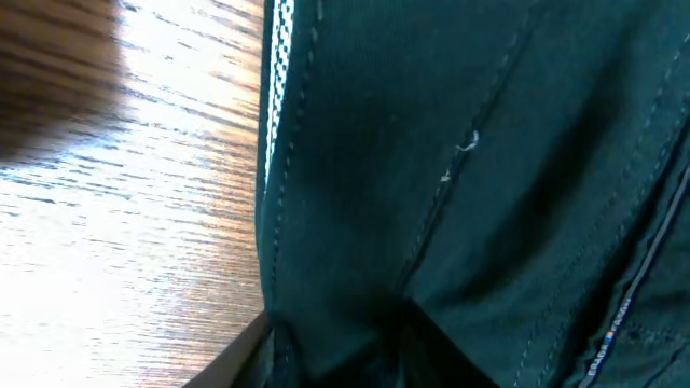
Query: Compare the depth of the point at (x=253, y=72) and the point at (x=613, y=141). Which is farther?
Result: The point at (x=613, y=141).
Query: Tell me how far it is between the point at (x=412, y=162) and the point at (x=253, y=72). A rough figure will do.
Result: 40 mm.
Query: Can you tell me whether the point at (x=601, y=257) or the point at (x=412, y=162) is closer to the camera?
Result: The point at (x=412, y=162).
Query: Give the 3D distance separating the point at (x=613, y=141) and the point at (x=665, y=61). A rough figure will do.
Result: 21 mm.
